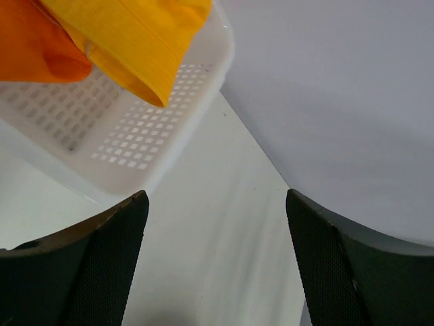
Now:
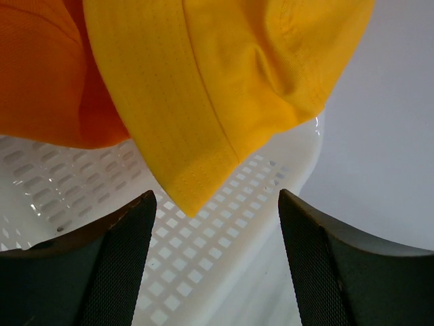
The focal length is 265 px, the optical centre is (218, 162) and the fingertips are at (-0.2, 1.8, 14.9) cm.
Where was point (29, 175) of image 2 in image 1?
[29, 108]
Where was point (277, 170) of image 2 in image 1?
[206, 67]
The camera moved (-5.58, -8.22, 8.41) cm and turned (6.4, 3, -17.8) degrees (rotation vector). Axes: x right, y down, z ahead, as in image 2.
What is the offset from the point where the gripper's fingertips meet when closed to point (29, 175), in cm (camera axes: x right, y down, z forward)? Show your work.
Same point in image 1: (29, 108)
Lens distortion: small
Without the rotation = (29, 108) rotated by (-6.4, -3, 17.8) degrees = (35, 79)
Disparity in y = 79 - 175 = -96 px
Pixels from centre = 79 - 162 = -83 px
Depth = (focal length × move down - pixels from centre × move ahead) / disparity = (265 × (-8.22) - (-83) × 8.41) / (-96) = (-2178.3 - (-698.03)) / (-96) = -1480.27 / (-96) = 15.4 cm
Right of the camera = (x - centre x) × depth / focal length = (29 - 218) × 15.4 / 265 = -11.0 cm
Down from the camera = (y - centre y) × depth / focal length = (175 - 162) × 15.4 / 265 = 0.8 cm
From the fingertips = (right, down, depth) - fingertips = (-11.0, 0.8, 15.4) - (-0.2, 1.8, 14.9) = (-10.8, -1.0, 0.5) cm
Between the fingers? no
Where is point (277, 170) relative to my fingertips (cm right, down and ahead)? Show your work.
Same point in image 1: (206, 67)
Lens distortion: small
Without the rotation = (206, 67) rotated by (-6.4, -3, 17.8) degrees = (217, 97)
Disparity in y = 97 - 170 = -73 px
Pixels from centre = 97 - 162 = -65 px
Depth = (focal length × move down - pixels from centre × move ahead) / disparity = (265 × (-8.22) - (-65) × 8.41) / (-73) = (-2178.3 - (-546.65)) / (-73) = -1631.65 / (-73) = 22.4 cm
Right of the camera = (x - centre x) × depth / focal length = (277 - 218) × 22.4 / 265 = 5.0 cm
Down from the camera = (y - centre y) × depth / focal length = (170 - 162) × 22.4 / 265 = 0.7 cm
From the fingertips = (right, down, depth) - fingertips = (5.0, 0.7, 22.4) - (-0.2, 1.8, 14.9) = (5.2, -1.1, 7.5) cm
Between the fingers? no
